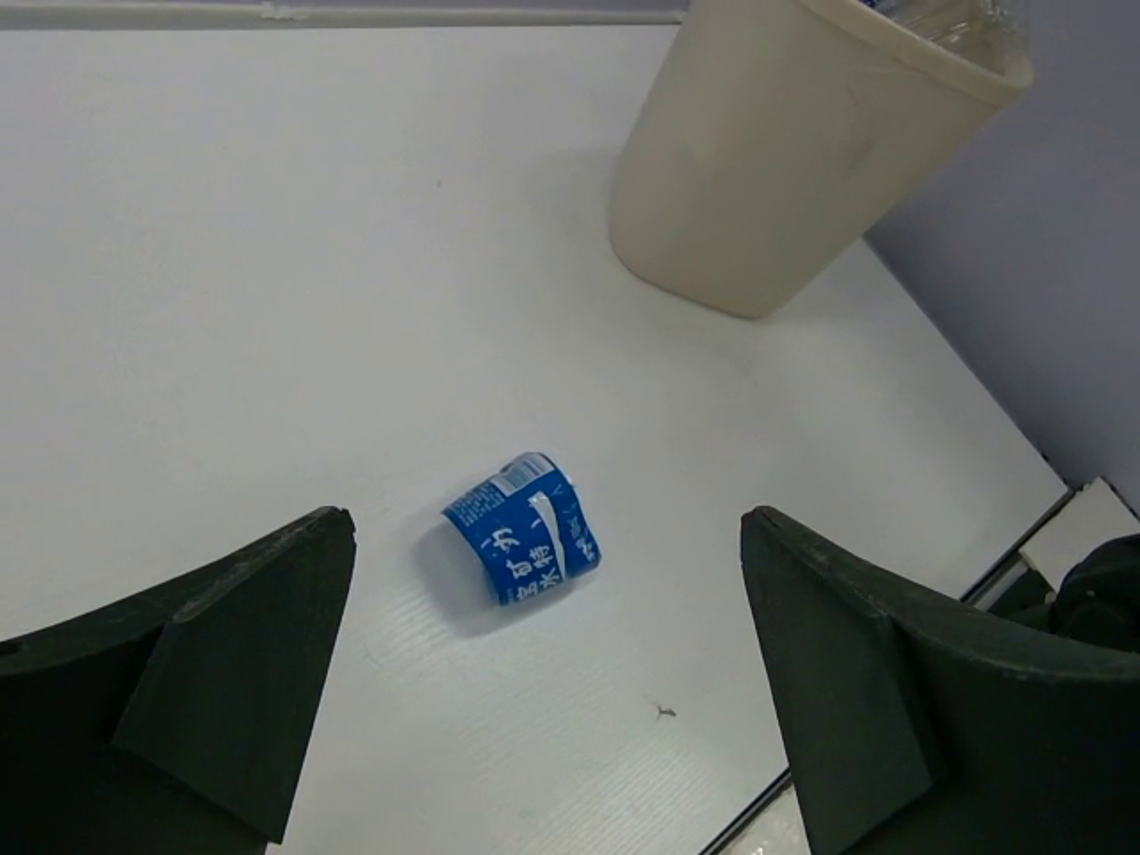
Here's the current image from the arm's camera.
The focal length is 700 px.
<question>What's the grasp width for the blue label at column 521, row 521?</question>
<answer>Roughly 65 millimeters</answer>
